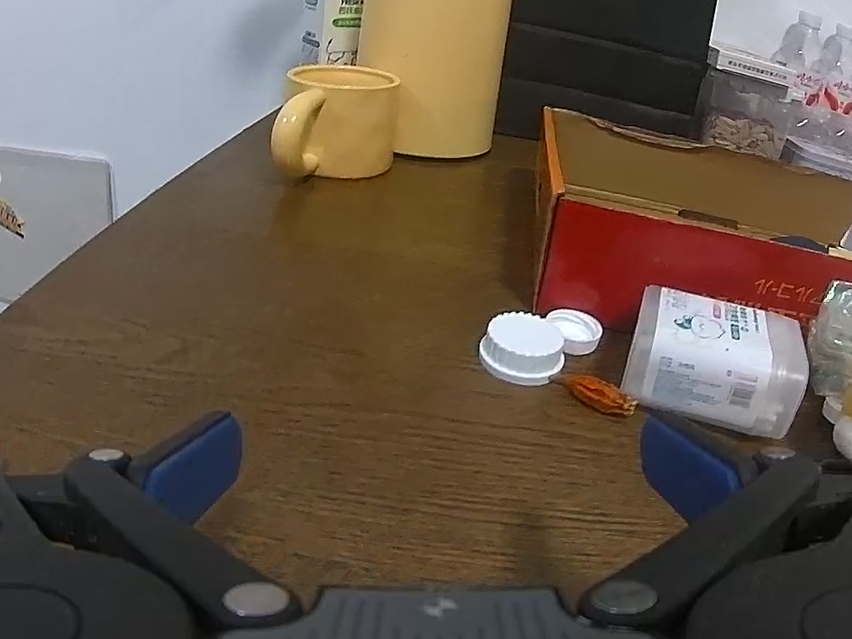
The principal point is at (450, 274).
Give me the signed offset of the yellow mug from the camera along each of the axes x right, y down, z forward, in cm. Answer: -8.2, -11.0, 47.2
